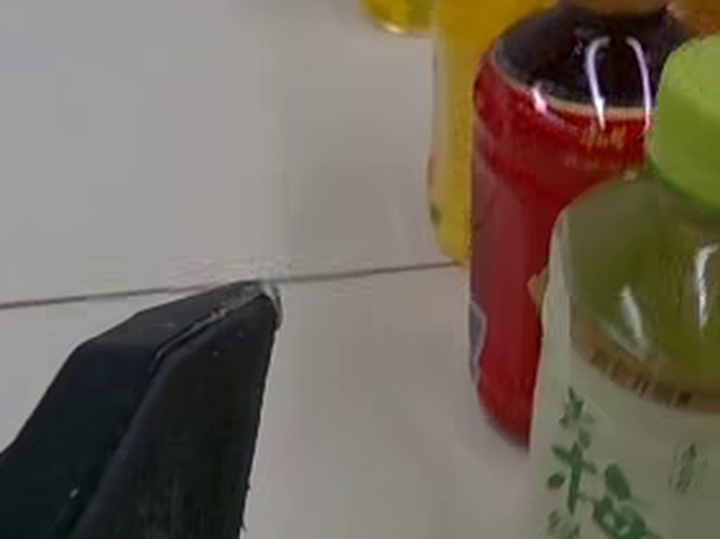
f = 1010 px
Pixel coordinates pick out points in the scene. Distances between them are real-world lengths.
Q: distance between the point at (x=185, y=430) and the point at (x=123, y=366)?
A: approximately 7 mm
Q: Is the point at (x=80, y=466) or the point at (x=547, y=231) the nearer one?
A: the point at (x=80, y=466)
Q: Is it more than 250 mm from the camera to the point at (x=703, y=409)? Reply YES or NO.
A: NO
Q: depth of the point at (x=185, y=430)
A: approximately 80 mm
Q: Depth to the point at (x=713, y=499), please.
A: approximately 185 mm
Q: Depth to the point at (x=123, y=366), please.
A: approximately 80 mm
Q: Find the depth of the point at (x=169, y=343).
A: approximately 83 mm
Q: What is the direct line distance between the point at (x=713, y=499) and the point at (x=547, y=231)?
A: approximately 77 mm
